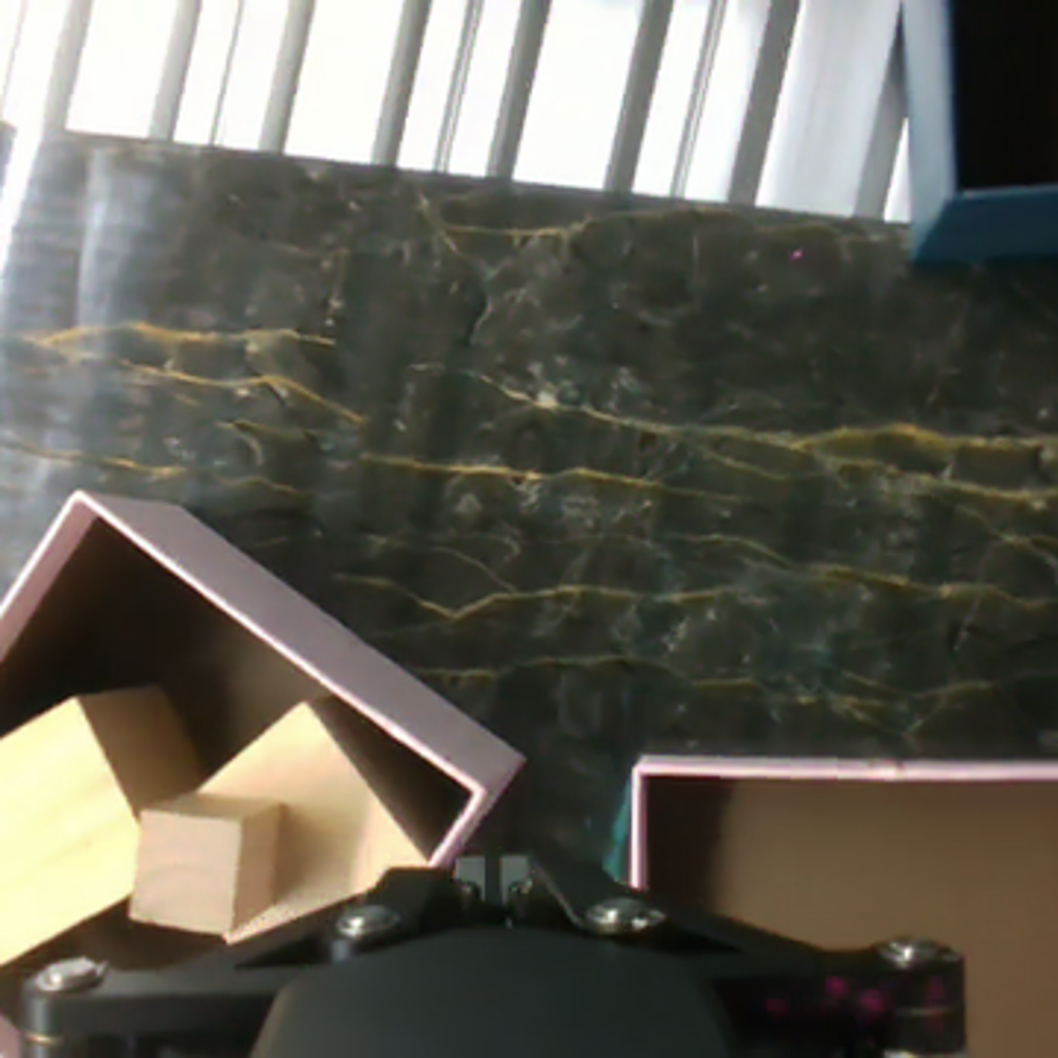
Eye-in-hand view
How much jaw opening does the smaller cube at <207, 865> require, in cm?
3.8 cm

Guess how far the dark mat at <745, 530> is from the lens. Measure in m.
0.424 m

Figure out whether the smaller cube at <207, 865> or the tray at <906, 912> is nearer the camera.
The smaller cube

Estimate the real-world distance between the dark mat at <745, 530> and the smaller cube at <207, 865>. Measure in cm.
19.2 cm

